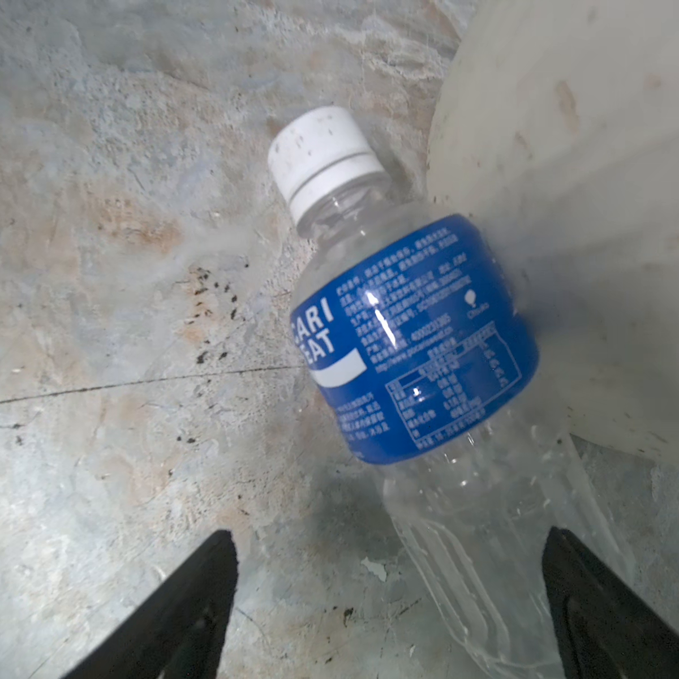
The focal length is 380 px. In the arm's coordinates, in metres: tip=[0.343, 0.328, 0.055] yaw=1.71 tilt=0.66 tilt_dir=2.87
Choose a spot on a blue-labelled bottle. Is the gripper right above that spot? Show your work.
Blue-labelled bottle: at (411, 335)
Where the gripper would land: (342, 498)
Error right in the image ≈ 0.003 m
Error up in the image ≈ 0.048 m
Image right, in the arm's axes = (cos(yaw), sin(yaw)) = (cos(1.71), sin(1.71)) = (-0.139, 0.990)
Image up, in the arm's axes = (-sin(yaw), cos(yaw)) = (-0.990, -0.139)
Move = error right × image right + error up × image up = 0.003 × (-0.139, 0.990) + 0.048 × (-0.990, -0.139) = (-0.048, -0.004) m
New position = tip + move = (0.343, 0.328) + (-0.048, -0.004) = (0.295, 0.324) m
Length of the move = √((-0.048)² + (-0.004)²) = 0.048 m
Lined up (within 0.02 m)? 0.048 ≥ 0.02, so no
